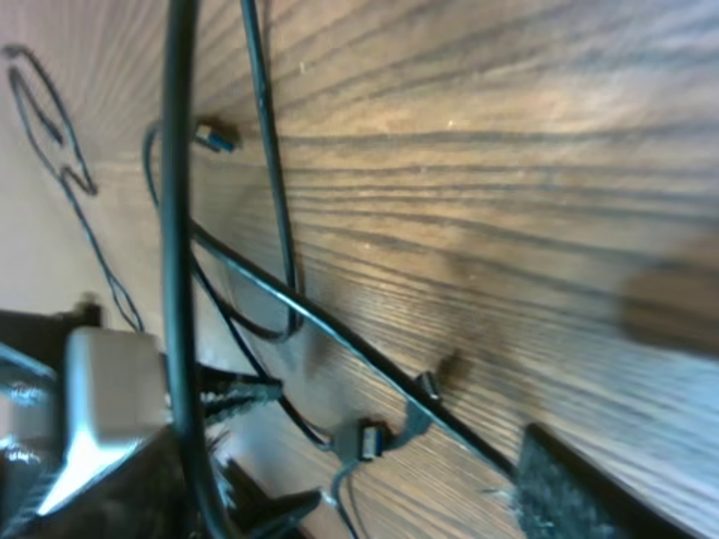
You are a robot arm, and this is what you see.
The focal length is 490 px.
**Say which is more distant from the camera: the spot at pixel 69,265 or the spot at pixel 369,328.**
The spot at pixel 69,265

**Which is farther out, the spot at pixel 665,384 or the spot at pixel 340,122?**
The spot at pixel 340,122

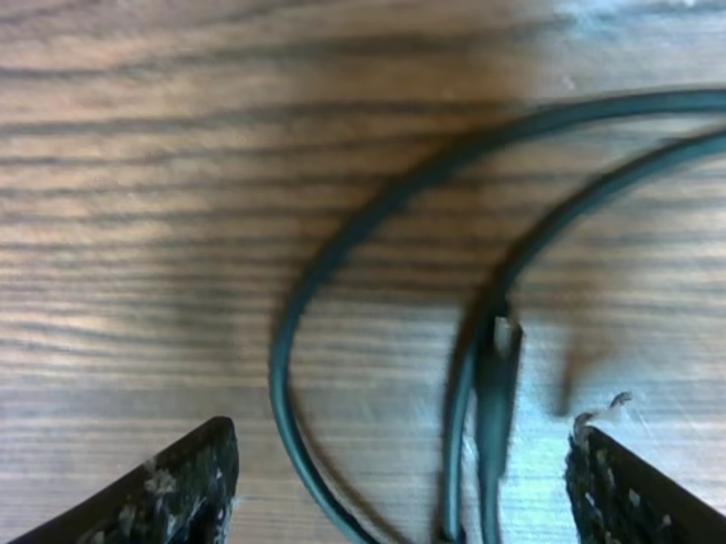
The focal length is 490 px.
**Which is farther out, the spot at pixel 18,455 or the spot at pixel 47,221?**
The spot at pixel 18,455

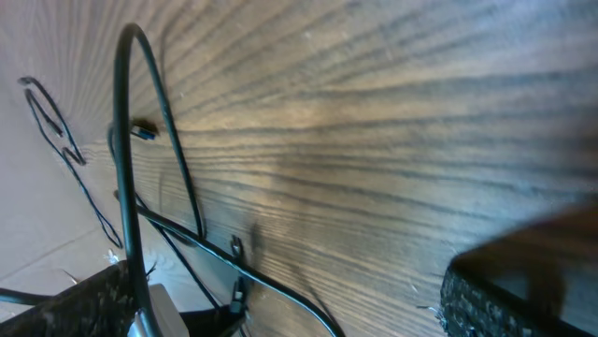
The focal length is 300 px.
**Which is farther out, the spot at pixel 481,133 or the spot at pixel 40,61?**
The spot at pixel 40,61

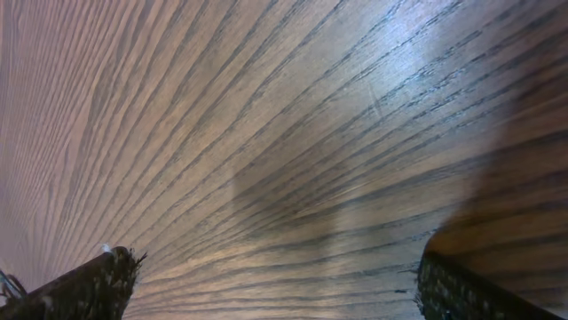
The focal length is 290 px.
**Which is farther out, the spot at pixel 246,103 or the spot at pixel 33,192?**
The spot at pixel 33,192

